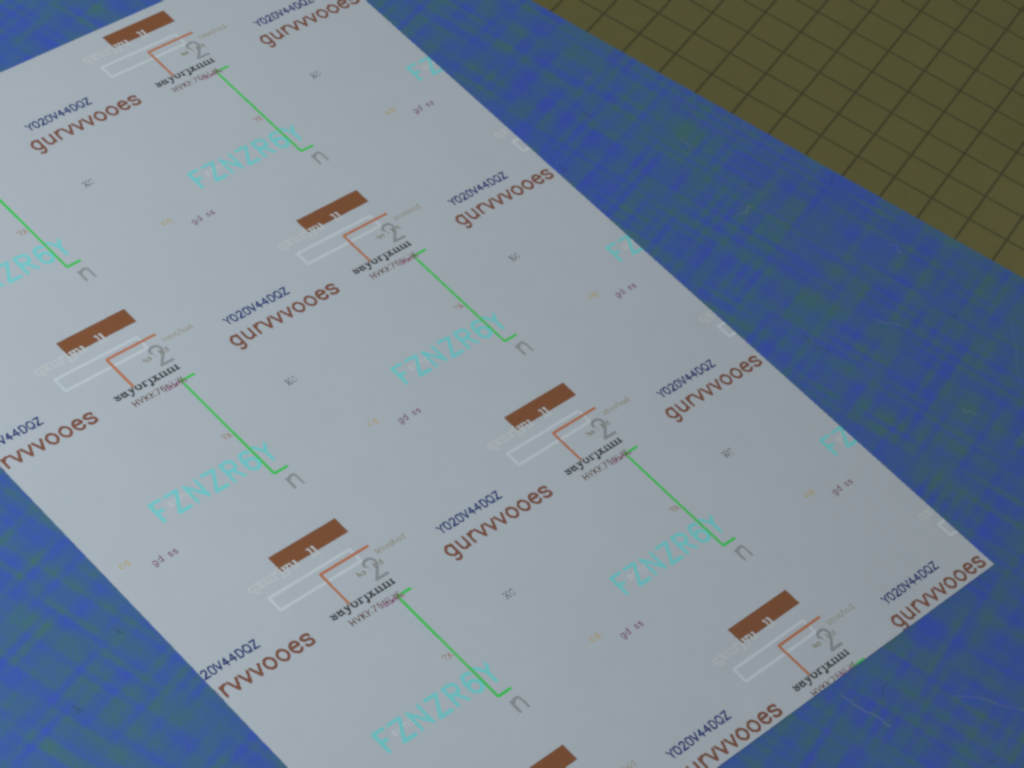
1. point x=360, y=35 vs point x=972, y=146, which is further away
1: point x=972, y=146
2: point x=360, y=35
1
2. Point x=209, y=540 and point x=411, y=113: which of them is farther from the lens?
1: point x=209, y=540
2: point x=411, y=113
2
3. Report the depth value at point x=579, y=367.
1: 0.88 m
2: 0.55 m
1
4. Tell me the distance from the viewpoint to point x=66, y=477.
1: 0.81 m
2: 0.41 m
1
5. Quick one: depth of point x=558, y=405?
1: 0.36 m
2: 0.56 m
3: 0.87 m
3
6. how far is point x=558, y=405 from point x=972, y=146 in real life
1: 3.00 m
2: 1.42 m
2
7. Estimate how far point x=360, y=35 lies from point x=411, y=113 in the physical scene.
1: 0.08 m
2: 0.04 m
2
